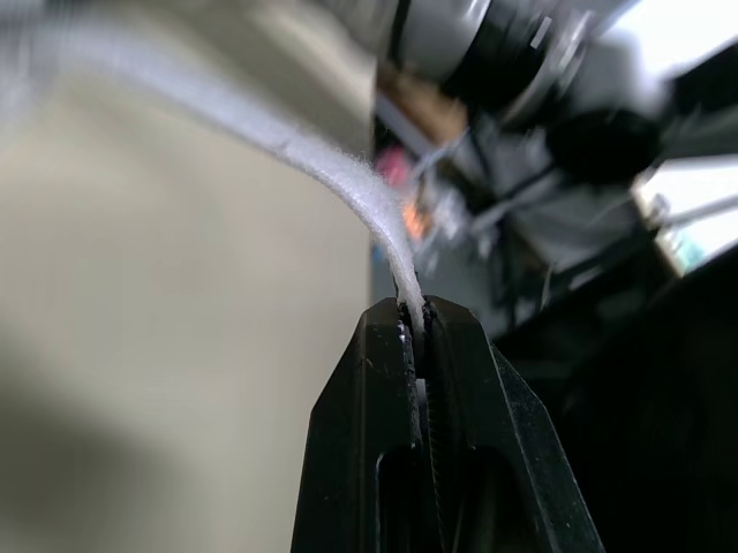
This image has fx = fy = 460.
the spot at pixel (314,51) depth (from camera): 0.288 meters.
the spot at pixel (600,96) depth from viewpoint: 0.248 meters.
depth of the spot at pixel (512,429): 0.061 meters.
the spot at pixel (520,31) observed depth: 0.223 meters.
